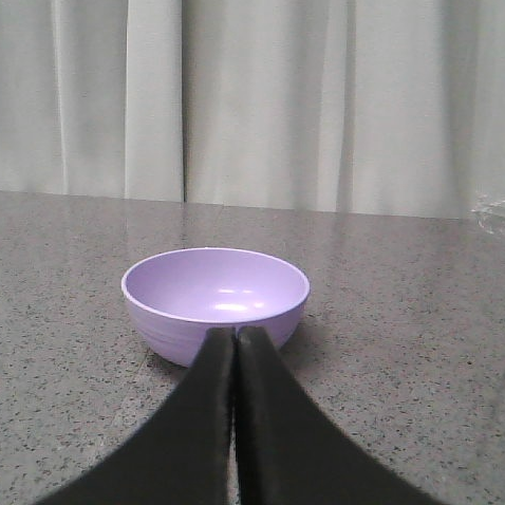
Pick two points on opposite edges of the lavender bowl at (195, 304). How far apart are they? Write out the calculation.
Physical span ~ 12.6 cm
Endpoints: (131, 318), (307, 282)
Span in pixels = sqrt((307 - 131)**2 + (318 - 282)**2) = 180 px
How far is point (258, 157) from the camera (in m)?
0.791
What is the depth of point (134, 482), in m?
0.062
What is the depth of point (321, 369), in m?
0.370
